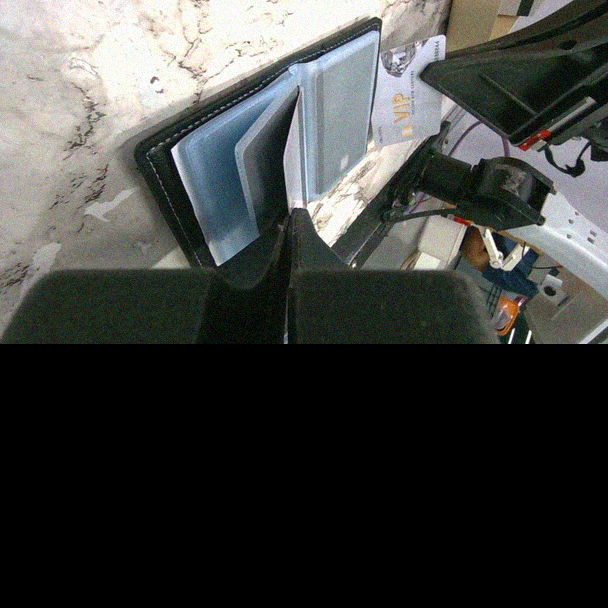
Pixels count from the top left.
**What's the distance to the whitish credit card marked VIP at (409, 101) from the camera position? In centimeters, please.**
23.0 centimetres

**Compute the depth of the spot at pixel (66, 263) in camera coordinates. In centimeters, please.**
10.0 centimetres

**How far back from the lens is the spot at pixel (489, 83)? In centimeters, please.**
20.9 centimetres

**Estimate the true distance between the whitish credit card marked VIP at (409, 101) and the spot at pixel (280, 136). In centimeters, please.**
13.0 centimetres

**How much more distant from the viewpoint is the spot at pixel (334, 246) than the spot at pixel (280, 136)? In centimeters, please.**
16.6 centimetres

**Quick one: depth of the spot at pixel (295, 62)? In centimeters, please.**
14.4 centimetres

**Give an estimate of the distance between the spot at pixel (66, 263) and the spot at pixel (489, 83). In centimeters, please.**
24.7 centimetres

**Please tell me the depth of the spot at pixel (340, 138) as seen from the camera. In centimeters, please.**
19.1 centimetres

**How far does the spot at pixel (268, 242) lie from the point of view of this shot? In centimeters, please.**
9.9 centimetres

